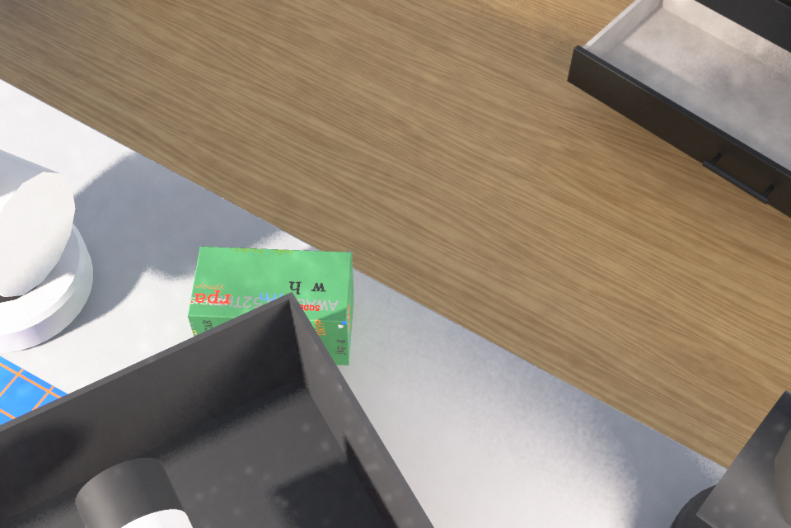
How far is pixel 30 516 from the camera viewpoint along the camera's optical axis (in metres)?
0.762

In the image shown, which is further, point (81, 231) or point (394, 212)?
point (394, 212)

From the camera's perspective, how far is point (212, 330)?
71.8 centimetres

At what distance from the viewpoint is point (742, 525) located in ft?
1.982

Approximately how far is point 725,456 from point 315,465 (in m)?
0.911

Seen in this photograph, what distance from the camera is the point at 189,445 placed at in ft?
2.608

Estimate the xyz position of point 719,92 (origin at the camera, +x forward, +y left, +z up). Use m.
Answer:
(1.773, -0.557, 0.294)

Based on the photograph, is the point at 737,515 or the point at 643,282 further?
the point at 643,282

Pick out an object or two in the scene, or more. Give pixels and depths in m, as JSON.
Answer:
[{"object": "box", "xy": [271, 278], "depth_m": 0.803}]

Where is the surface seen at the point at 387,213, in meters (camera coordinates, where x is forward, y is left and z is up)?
(1.750, 0.013, 0.086)

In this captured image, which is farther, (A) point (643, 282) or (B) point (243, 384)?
(A) point (643, 282)

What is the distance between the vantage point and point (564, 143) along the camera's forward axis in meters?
1.842

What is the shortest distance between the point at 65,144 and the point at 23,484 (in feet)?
1.173

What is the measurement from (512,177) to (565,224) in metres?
0.131

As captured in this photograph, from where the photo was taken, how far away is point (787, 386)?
1.572 metres

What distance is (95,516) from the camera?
2.111 feet

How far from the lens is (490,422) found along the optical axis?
2.663 ft

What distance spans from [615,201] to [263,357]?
43.91 inches
